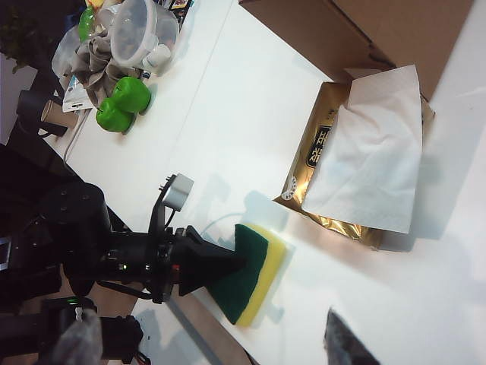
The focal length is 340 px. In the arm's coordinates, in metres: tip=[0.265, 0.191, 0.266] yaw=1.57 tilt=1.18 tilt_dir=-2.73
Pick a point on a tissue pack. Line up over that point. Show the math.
Tissue pack: pixel (358, 167)
Spot straight below the gripper: (471, 343)
Offset right in the image ~ -0.037 m
Offset up in the image ~ 0.131 m
Image right, in the arm's axes = (cos(yaw), sin(yaw)) = (cos(1.57), sin(1.57)) = (0.001, 1.000)
Image up, in the arm's axes = (-sin(yaw), cos(yaw)) = (-1.000, 0.001)
Move = offset right * image right + offset up * image up = -0.037 * (0.001, 1.000) + 0.131 * (-1.000, 0.001) = (-0.131, -0.037) m
Target = tip + move = (0.265, 0.191) + (-0.131, -0.037) = (0.134, 0.154) m
Distance to move = sqrt((-0.131)**2 + (-0.037)**2) = 0.136 m
Lined up before moving (within 0.02 m)? 0.136 >= 0.02, so no
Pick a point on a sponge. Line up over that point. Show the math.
Sponge: pixel (258, 274)
Spot straight below the gripper: (471, 343)
Offset right in the image ~ -0.198 m
Offset up in the image ~ 0.071 m
Image right, in the arm's axes = (cos(yaw), sin(yaw)) = (cos(1.57), sin(1.57)) = (0.001, 1.000)
Image up, in the arm's axes = (-sin(yaw), cos(yaw)) = (-1.000, 0.001)
Move = offset right * image right + offset up * image up = -0.198 * (0.001, 1.000) + 0.071 * (-1.000, 0.001) = (-0.071, -0.198) m
Target = tip + move = (0.265, 0.191) + (-0.071, -0.198) = (0.194, -0.007) m
Distance to move = sqrt((-0.071)**2 + (-0.198)**2) = 0.210 m
Lined up before moving (within 0.02 m)? 0.210 >= 0.02, so no
